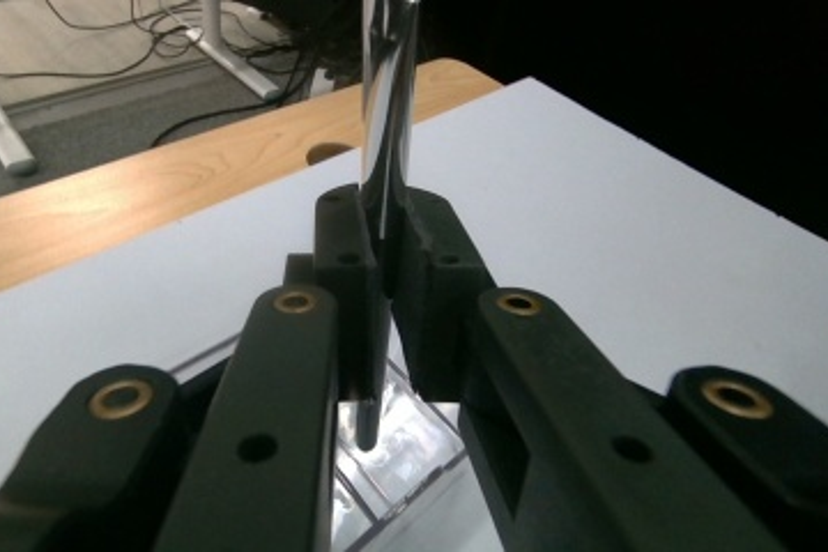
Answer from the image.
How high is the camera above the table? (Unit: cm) roughly 21.8 cm
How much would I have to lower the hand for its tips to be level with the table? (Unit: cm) roughly 14.2 cm
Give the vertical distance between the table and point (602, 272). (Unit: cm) roughly 0.0 cm
